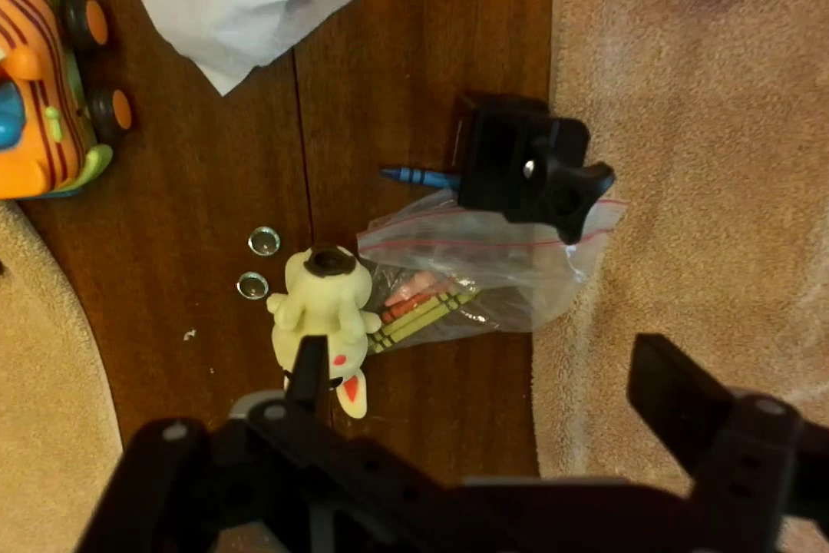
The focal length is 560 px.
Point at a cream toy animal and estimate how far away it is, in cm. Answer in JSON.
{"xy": [327, 279], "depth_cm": 30.9}
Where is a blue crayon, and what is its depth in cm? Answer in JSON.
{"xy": [412, 175], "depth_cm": 33.1}
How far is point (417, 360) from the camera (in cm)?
39.7
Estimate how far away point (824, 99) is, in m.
0.313
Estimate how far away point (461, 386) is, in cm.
40.7
